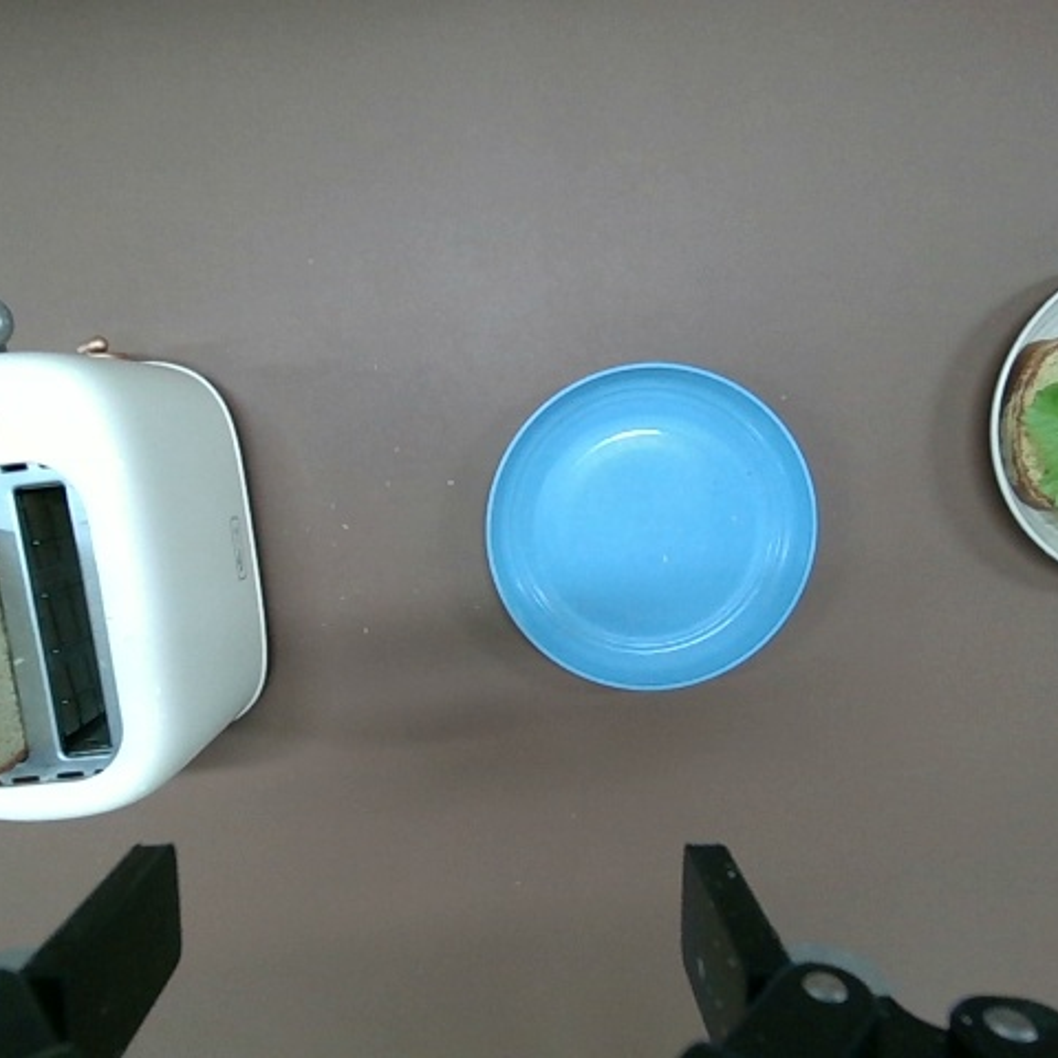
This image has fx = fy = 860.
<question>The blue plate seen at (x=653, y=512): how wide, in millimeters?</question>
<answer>The true width of the blue plate seen at (x=653, y=512) is 198 millimeters.</answer>
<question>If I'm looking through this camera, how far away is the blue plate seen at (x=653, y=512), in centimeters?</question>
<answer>Seen from the camera, the blue plate seen at (x=653, y=512) lies at a depth of 53.2 centimeters.</answer>
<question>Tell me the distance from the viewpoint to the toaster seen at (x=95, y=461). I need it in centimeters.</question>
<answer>In this image, the depth of the toaster seen at (x=95, y=461) is roughly 38.4 centimeters.</answer>
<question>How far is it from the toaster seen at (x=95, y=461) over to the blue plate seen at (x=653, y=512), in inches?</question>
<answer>Taking depth into account, the toaster seen at (x=95, y=461) and the blue plate seen at (x=653, y=512) are 12.5 inches apart.</answer>
